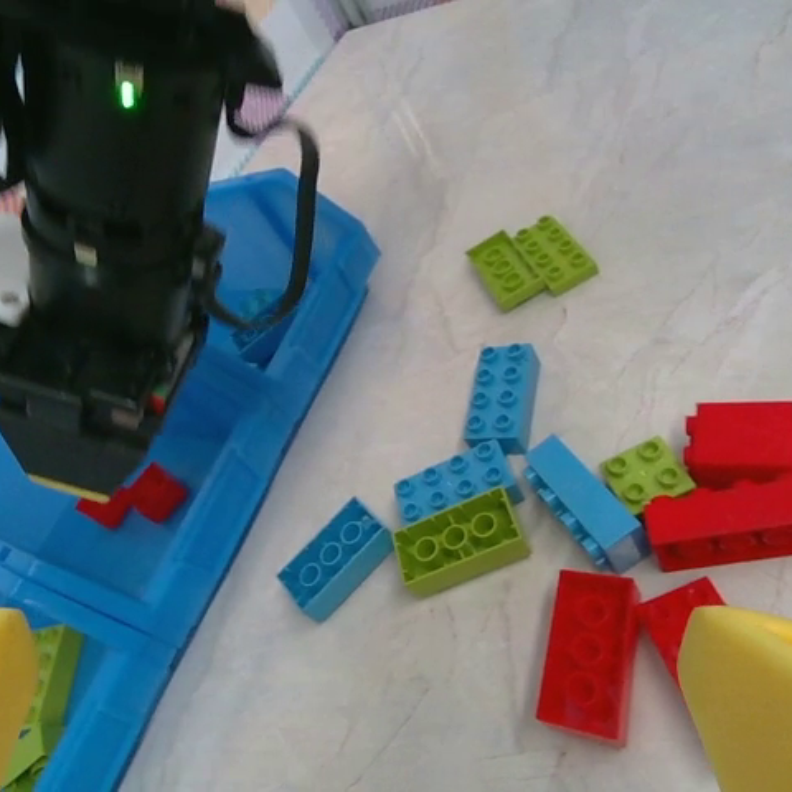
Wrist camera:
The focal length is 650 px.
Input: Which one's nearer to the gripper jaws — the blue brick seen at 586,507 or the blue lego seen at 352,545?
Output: the blue brick
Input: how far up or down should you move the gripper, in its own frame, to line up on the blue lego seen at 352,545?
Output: 15 cm down
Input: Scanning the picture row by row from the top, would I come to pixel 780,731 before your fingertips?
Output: no
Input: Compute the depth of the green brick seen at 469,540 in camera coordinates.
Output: 33 cm
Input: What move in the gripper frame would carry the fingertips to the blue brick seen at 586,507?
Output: 10 cm right, then 10 cm down, then 17 cm forward
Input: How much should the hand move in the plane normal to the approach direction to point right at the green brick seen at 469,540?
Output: 6 cm right, then 13 cm down
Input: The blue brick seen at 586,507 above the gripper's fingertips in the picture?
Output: yes
